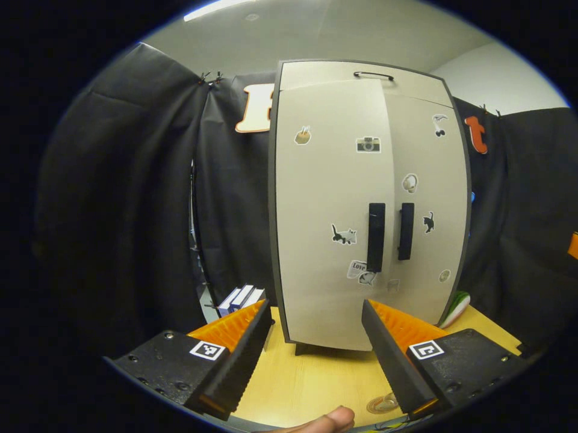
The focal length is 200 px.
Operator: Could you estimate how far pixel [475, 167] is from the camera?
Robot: ~56.7 centimeters
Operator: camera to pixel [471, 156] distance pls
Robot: ~56.3 centimeters
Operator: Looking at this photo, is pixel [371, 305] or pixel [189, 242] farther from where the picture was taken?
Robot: Pixel [189, 242]
